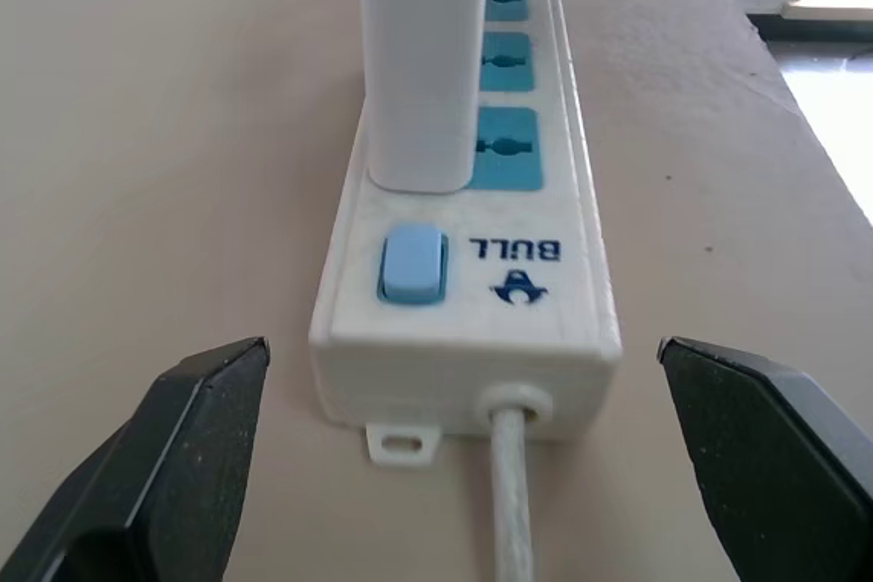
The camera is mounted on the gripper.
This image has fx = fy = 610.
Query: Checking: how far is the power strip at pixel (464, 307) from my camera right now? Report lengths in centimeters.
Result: Close to 11.1 centimeters.
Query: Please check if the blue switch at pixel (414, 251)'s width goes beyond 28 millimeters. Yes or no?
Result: No.
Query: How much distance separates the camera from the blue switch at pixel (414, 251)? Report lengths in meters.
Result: Its depth is about 0.117 meters.
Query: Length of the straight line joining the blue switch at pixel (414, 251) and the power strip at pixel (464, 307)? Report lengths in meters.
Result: Estimated: 0.015 meters.
